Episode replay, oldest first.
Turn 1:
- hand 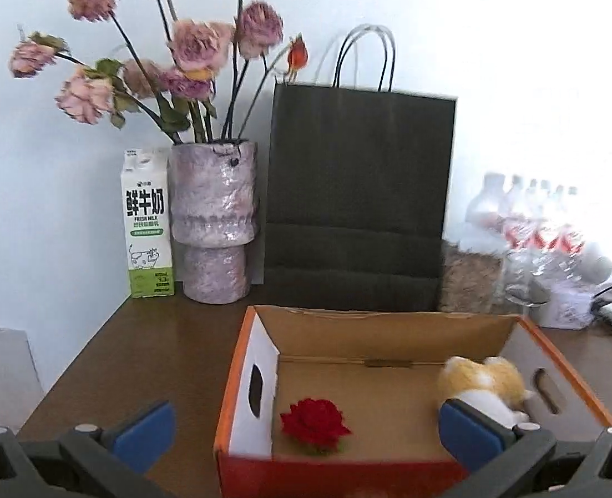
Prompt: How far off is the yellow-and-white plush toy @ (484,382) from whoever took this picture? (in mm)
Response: 354 mm

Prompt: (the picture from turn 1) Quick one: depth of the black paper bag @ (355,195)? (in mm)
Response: 575 mm

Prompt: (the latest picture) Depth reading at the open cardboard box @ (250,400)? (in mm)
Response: 336 mm

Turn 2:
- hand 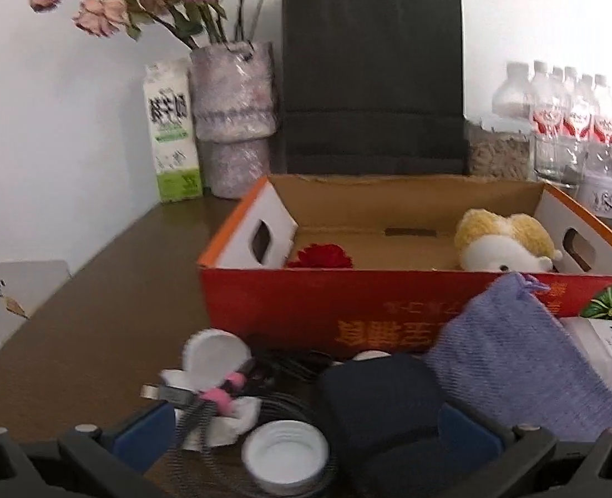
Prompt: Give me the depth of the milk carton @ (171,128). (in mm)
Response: 618 mm

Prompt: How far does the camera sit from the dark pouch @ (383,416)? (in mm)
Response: 184 mm

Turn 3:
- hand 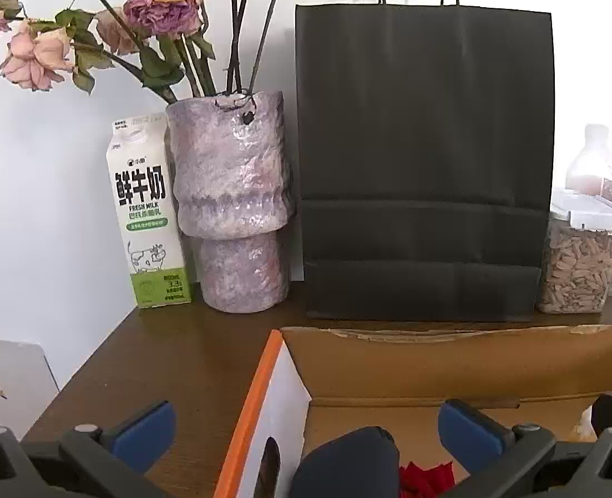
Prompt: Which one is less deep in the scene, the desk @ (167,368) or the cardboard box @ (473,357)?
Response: the cardboard box

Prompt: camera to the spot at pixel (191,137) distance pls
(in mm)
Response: 394 mm

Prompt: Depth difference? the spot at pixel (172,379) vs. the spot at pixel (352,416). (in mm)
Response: 62 mm

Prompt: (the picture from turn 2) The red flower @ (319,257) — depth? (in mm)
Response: 356 mm

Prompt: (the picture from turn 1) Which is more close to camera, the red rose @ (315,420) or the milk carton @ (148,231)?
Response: the red rose

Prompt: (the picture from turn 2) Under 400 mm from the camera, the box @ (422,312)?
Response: yes

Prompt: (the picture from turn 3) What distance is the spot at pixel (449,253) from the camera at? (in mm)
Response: 407 mm

